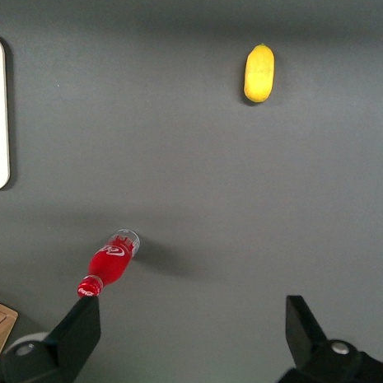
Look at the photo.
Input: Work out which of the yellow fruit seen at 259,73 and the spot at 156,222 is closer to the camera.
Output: The yellow fruit seen at 259,73
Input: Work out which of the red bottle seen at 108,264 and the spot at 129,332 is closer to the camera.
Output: The red bottle seen at 108,264
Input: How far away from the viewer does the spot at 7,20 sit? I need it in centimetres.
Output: 53.9 centimetres
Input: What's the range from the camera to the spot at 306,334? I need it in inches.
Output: 4.0 inches
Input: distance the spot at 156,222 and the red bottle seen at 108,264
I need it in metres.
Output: 0.140 metres
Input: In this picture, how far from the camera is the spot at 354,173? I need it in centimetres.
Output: 55.9 centimetres
